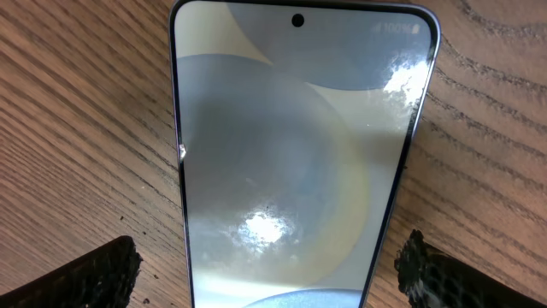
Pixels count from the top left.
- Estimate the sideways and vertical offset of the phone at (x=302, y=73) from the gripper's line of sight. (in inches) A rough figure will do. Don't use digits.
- right zero inches / up two inches
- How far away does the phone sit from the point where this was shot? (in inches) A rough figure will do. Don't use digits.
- three inches
